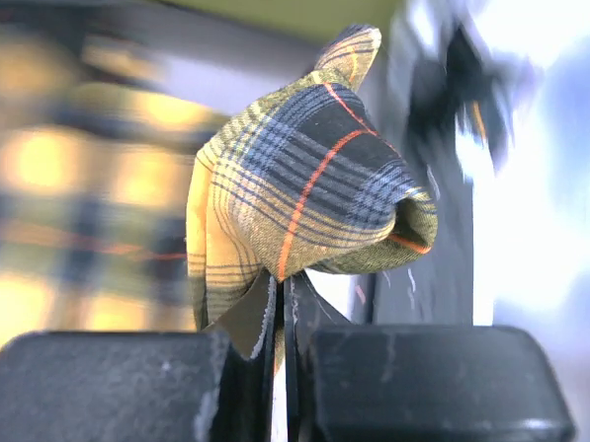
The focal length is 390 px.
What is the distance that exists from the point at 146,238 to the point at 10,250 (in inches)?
4.30

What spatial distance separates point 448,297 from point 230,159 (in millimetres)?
359

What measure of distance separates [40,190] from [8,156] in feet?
0.141

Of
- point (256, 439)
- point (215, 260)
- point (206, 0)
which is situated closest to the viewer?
point (256, 439)

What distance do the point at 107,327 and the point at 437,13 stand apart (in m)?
0.416

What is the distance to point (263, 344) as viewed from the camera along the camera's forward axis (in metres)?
0.074

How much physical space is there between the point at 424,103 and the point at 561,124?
250 mm

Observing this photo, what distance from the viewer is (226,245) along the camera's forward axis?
0.422 feet

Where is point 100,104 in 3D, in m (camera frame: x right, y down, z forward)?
(-0.191, -0.115, 0.376)

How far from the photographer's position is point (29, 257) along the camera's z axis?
1.062ft

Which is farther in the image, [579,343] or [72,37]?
[579,343]

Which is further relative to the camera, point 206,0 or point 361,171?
point 206,0

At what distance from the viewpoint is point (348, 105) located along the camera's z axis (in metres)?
0.123

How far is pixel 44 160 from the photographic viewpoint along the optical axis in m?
0.348

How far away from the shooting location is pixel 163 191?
0.369 meters

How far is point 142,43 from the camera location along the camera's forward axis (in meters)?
0.407

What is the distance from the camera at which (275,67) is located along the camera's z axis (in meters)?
0.441

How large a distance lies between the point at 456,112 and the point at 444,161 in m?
0.071

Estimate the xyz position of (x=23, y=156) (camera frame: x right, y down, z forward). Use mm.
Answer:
(-245, -58, 345)

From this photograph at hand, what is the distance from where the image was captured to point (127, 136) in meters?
0.374

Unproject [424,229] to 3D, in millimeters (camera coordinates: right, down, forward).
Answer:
(40, 3, 119)

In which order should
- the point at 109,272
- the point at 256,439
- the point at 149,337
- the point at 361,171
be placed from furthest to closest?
the point at 109,272 > the point at 361,171 > the point at 256,439 > the point at 149,337
